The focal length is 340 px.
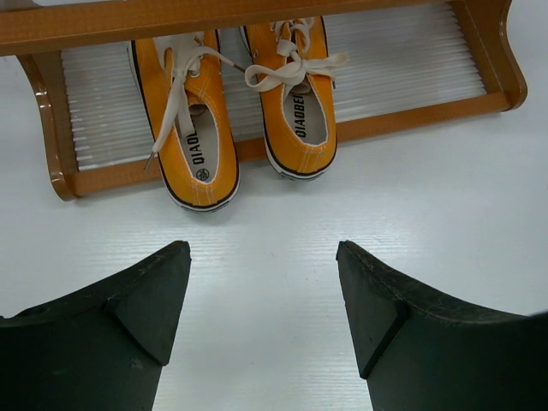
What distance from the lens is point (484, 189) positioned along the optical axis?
1.231 feet

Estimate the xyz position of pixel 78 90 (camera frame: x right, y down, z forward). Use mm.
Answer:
(-199, -121, 334)

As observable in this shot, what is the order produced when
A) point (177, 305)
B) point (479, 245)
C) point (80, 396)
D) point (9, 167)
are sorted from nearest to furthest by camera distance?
point (80, 396) → point (177, 305) → point (9, 167) → point (479, 245)

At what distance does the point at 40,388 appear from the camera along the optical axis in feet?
0.201

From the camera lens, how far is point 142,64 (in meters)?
0.282

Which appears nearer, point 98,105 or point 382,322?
point 382,322

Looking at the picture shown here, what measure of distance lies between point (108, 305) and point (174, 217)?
0.249 meters

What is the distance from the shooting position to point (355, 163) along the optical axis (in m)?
0.360

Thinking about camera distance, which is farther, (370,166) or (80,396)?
(370,166)

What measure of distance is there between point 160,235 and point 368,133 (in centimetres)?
23.2

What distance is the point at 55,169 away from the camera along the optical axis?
278 millimetres

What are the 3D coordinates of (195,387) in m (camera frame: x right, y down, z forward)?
(-0.071, 0.156, 0.293)

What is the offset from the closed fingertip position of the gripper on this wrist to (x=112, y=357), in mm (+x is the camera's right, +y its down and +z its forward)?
(-35, 20, -67)

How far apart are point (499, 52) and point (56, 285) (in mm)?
520

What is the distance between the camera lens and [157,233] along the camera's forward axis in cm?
31.7

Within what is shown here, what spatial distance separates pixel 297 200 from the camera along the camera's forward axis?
13.48 inches

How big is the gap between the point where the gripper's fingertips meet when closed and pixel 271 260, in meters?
0.179

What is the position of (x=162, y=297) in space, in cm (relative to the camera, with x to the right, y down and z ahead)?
(-4.0, 3.0, 11.7)

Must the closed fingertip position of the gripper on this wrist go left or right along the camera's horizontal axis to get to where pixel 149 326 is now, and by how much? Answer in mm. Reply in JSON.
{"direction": "left", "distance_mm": 34}

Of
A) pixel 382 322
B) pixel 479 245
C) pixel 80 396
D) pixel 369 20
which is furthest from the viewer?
pixel 369 20

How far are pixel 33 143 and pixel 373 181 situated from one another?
1.121 ft

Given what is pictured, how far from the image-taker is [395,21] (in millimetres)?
405

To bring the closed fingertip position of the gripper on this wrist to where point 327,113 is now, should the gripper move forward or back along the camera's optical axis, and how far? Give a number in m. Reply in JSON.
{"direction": "forward", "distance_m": 0.136}

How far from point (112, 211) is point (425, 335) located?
311 mm

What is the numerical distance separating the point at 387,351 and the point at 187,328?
0.821 ft

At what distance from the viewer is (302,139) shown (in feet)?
0.955
